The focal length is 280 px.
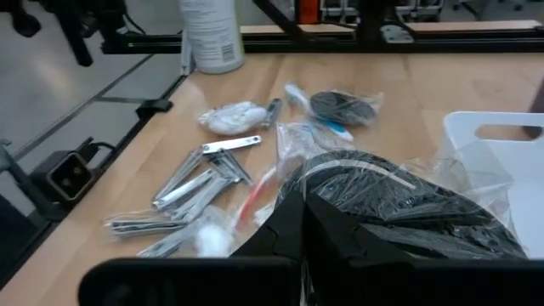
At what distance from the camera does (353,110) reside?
393 mm

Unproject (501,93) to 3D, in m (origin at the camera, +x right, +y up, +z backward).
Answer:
(0.353, 0.094, -0.420)

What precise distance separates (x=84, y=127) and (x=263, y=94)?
229.0 cm

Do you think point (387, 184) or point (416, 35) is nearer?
point (387, 184)

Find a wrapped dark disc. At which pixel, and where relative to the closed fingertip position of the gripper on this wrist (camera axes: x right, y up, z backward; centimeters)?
(399, 208), offset (4.4, -0.4, -0.8)

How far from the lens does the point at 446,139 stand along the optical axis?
25.1 centimetres

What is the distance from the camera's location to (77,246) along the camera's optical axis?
28.3 cm

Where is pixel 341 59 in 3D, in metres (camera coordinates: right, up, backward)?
(0.141, 0.197, -0.564)

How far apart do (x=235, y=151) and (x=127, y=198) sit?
14.1cm

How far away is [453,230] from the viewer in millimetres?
115

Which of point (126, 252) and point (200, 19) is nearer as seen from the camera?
point (126, 252)

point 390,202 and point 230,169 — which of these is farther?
point 230,169

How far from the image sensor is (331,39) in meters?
0.586

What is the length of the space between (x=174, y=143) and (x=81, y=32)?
374mm

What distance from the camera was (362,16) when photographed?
54.0cm

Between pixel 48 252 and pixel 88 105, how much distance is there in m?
2.645

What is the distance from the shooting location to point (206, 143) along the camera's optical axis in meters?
0.395

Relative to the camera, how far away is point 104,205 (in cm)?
32.3
